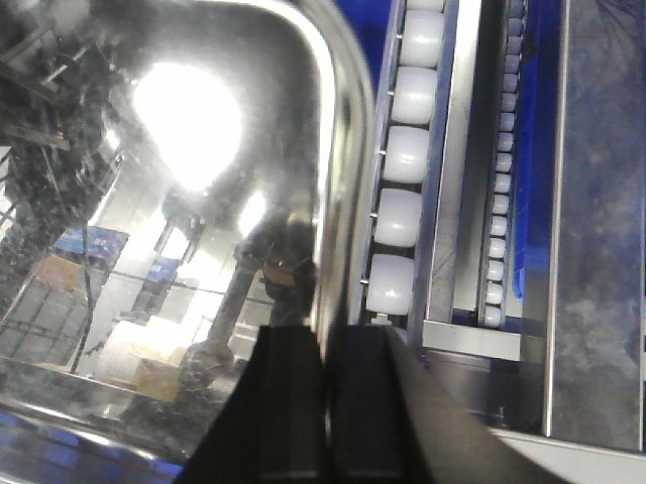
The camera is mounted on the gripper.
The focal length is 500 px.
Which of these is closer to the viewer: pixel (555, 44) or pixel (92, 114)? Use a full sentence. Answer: Between pixel (555, 44) and pixel (92, 114), the one that comes first in depth is pixel (92, 114).
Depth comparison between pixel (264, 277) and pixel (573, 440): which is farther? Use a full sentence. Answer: Seen from the camera, of pixel (264, 277) and pixel (573, 440) the further one is pixel (573, 440).
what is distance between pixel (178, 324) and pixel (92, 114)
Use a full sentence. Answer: A straight line from pixel (178, 324) to pixel (92, 114) would be 9.7 centimeters long.
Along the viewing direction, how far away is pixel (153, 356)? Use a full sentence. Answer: From the lens, pixel (153, 356) is about 21.9 centimeters away.
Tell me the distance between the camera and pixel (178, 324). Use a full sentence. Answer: The camera depth at pixel (178, 324) is 21.5 centimeters.
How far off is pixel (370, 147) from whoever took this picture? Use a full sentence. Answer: The camera is separated from pixel (370, 147) by 14.0 centimeters.
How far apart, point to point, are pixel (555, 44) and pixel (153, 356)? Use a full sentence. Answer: From pixel (555, 44) to pixel (153, 356) it is 24.5 centimeters.
